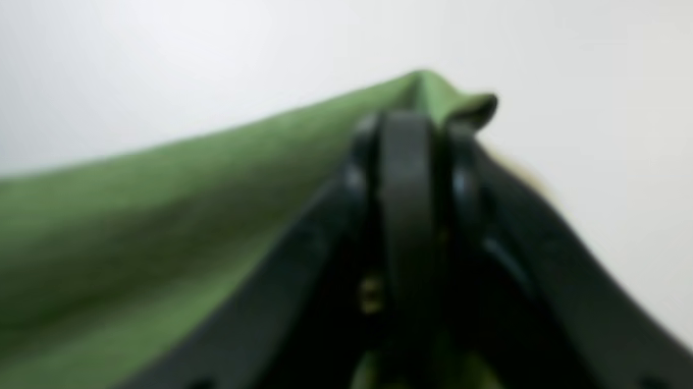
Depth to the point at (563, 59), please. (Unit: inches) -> 5.2 inches
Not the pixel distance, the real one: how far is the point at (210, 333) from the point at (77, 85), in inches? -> 4.0 inches
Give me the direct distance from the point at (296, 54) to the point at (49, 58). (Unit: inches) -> 2.4 inches
